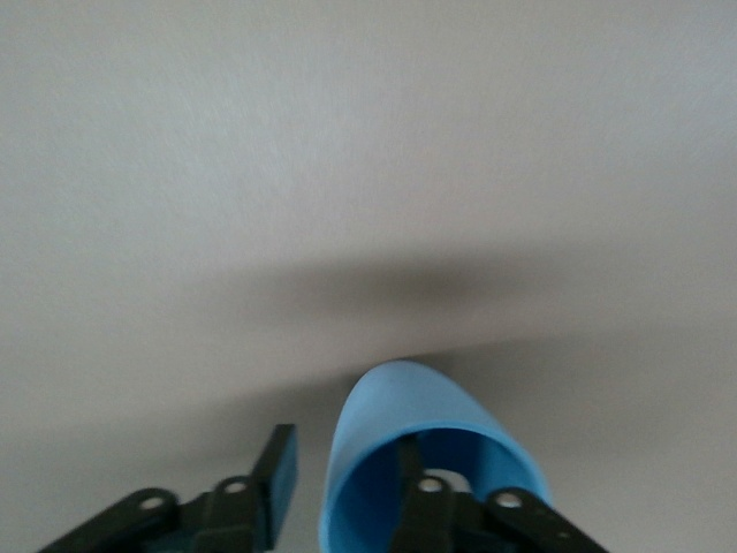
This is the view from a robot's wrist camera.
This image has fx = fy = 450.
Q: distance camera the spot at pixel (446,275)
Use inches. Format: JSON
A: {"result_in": 9.7}
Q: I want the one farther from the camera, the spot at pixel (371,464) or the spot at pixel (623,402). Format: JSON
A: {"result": "spot at pixel (623,402)"}
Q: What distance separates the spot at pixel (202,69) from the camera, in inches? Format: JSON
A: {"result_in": 8.5}
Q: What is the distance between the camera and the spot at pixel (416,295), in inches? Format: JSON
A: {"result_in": 9.7}
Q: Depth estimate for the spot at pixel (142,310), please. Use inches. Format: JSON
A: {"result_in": 9.3}
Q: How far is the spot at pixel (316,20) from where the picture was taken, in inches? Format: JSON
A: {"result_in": 8.5}
